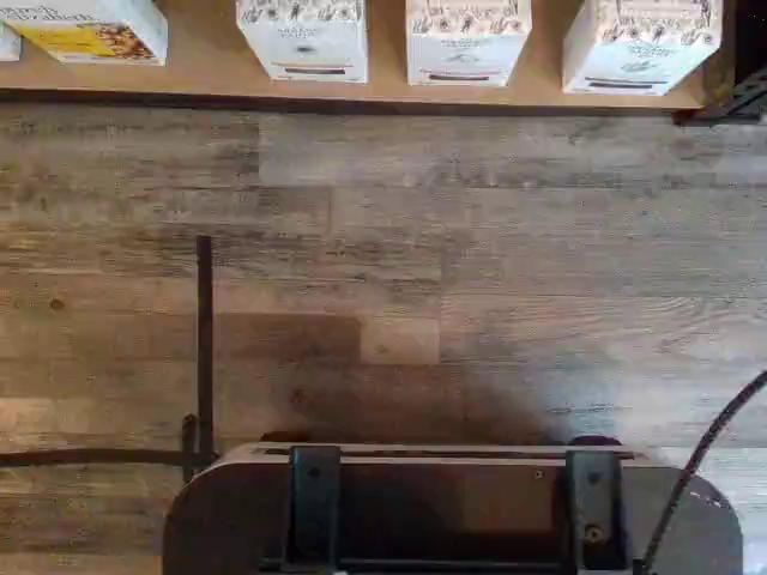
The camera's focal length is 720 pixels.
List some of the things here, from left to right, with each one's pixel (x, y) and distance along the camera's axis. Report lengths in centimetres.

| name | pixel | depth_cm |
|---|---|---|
| white cardboard box | [73, 31] | 79.4 |
| wooden shelf | [209, 55] | 89.9 |
| white cardboard box | [294, 40] | 75.9 |
| white cardboard box | [451, 42] | 72.7 |
| white cardboard box | [616, 47] | 71.8 |

